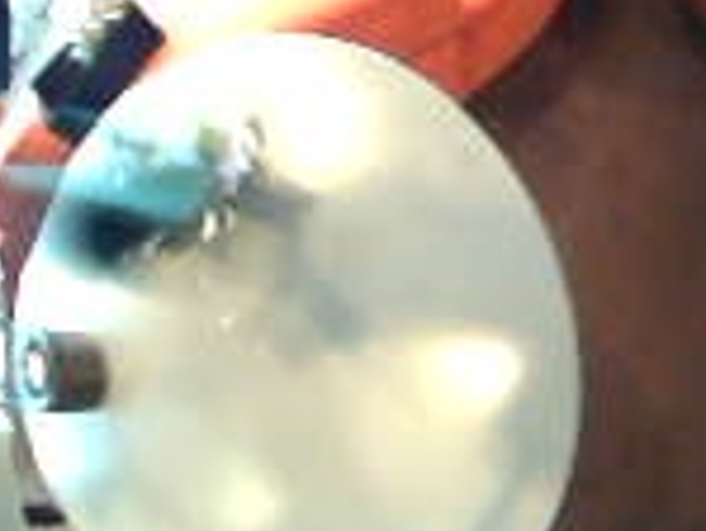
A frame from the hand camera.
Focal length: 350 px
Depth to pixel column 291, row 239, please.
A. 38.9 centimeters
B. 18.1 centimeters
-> A.
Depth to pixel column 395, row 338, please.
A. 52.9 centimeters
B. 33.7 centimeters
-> B.
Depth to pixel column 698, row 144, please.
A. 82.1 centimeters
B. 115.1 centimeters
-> A.
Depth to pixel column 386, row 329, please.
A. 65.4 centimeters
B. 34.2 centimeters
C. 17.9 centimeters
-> B.
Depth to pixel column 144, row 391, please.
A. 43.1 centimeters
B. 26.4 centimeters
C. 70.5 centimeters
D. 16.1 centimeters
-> A.
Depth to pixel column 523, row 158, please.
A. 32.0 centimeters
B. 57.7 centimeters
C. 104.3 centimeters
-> C.
